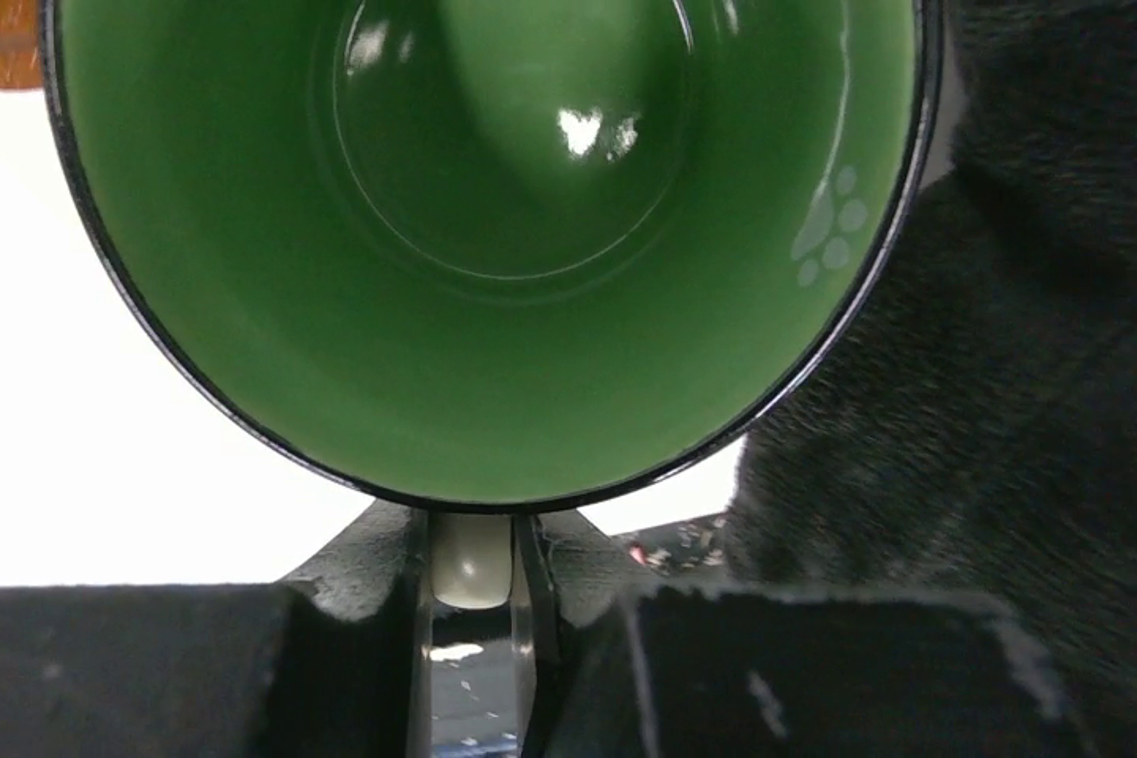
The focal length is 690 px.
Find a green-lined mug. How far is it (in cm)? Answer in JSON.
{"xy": [493, 229], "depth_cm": 14.8}
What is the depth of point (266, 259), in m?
0.115
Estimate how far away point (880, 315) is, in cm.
11.8
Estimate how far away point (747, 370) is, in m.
0.092
